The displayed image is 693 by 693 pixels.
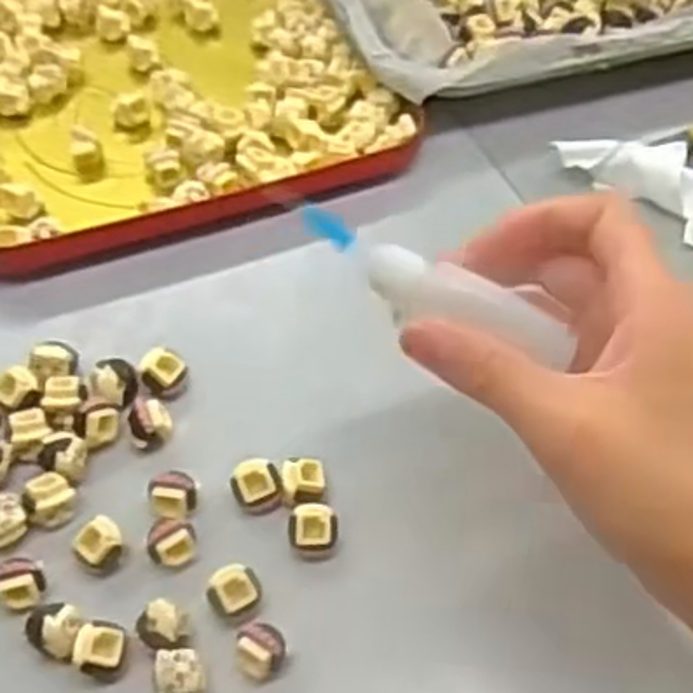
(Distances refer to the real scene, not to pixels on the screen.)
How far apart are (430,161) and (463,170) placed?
0.59 inches

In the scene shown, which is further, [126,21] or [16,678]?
[126,21]

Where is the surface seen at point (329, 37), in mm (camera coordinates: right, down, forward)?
(-7, -142, 495)

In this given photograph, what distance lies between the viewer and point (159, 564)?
1.118ft

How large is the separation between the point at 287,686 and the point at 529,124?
27.8 centimetres

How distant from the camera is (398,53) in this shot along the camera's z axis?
0.475m

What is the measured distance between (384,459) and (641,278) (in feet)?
0.396

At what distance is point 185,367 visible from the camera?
38.4cm

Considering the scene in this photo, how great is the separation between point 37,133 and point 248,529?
0.705 ft

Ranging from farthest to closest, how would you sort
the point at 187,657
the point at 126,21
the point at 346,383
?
the point at 126,21
the point at 346,383
the point at 187,657

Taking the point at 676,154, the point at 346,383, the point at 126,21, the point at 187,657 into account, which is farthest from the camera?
the point at 126,21

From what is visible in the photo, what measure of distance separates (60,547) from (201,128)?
0.194m

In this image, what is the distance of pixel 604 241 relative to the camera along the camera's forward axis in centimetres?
30.8

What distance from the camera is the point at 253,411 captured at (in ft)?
1.271

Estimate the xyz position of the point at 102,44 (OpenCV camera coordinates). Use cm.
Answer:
(-11.3, -14.0, 50.8)

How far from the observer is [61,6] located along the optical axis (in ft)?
1.647

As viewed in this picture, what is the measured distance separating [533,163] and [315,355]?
0.463 ft

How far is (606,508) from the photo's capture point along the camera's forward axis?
27.3cm

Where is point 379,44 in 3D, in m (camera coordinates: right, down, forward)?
(0.015, -0.133, 0.473)

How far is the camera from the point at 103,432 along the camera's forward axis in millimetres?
367

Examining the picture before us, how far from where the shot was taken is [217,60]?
1.671 feet

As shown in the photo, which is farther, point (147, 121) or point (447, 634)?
point (147, 121)

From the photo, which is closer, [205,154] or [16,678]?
[16,678]
